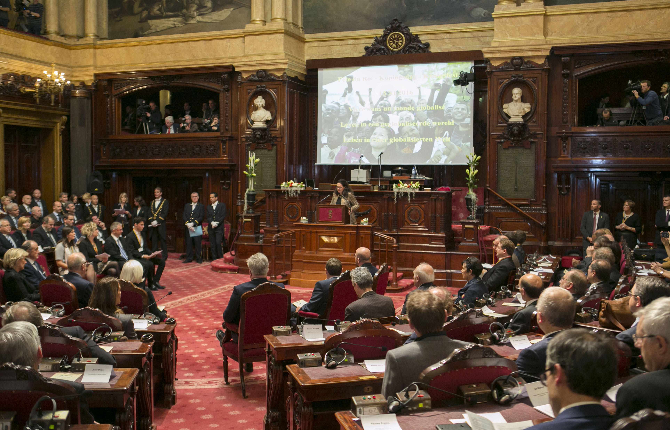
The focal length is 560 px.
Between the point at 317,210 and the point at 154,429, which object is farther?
the point at 317,210

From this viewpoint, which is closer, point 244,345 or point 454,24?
point 244,345

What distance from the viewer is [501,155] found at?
11.7 meters

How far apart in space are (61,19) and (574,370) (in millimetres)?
15592

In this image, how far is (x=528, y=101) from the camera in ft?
38.1

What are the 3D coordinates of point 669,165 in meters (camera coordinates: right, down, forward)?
(6.31, -0.93, 10.63)

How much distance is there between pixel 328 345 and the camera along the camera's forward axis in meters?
3.34

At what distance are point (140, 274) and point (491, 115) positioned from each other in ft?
28.4

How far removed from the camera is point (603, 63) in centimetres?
1134

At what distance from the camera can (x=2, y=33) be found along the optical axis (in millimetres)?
12297

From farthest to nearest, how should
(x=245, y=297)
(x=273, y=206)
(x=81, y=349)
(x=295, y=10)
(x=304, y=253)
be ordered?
(x=295, y=10) > (x=273, y=206) > (x=304, y=253) > (x=245, y=297) > (x=81, y=349)

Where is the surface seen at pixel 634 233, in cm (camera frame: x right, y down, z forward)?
(526, 33, 989)

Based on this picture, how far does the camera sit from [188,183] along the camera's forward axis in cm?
1445

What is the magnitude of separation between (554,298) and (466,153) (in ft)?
31.9

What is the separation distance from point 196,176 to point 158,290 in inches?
216

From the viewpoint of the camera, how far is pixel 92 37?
14.4 m

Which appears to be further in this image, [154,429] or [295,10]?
[295,10]

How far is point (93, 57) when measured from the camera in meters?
14.4

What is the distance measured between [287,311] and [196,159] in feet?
30.6

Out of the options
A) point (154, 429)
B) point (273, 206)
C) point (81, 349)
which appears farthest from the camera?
point (273, 206)

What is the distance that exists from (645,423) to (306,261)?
26.3ft

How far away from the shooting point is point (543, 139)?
11.5 m

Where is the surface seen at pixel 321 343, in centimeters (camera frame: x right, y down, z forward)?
(-9, 87, 381)
